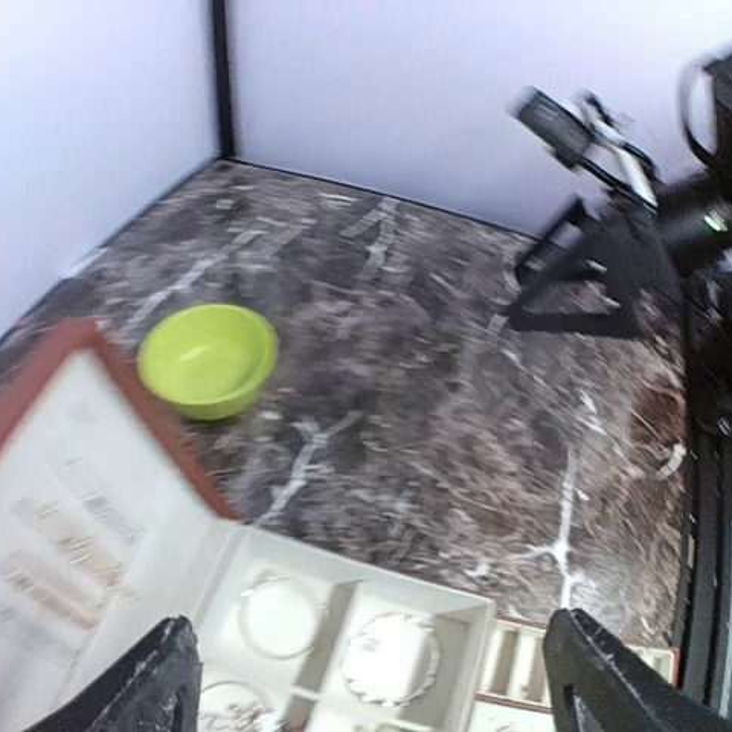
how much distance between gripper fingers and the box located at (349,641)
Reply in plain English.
Straight-line range from the fingertips to the box located at (349,641): 257 millimetres.

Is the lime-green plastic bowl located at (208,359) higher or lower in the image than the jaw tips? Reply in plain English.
In the image, the lime-green plastic bowl located at (208,359) appears higher than the jaw tips.

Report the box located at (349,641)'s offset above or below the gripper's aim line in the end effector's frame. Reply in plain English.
For the arm to point straight at the box located at (349,641), its up/down shift in gripper coordinates is 207 millimetres down.

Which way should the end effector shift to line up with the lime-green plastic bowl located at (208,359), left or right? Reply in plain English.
Compared with the jaws, the lime-green plastic bowl is off to the left.

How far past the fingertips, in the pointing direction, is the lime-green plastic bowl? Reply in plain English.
The along-axis distance from the fingertips to the lime-green plastic bowl works out to 366 millimetres.

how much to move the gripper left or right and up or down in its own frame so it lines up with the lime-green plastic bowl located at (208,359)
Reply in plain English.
To center the lime-green plastic bowl located at (208,359) on the tool axis, the gripper moves 146 millimetres left and 95 millimetres down.

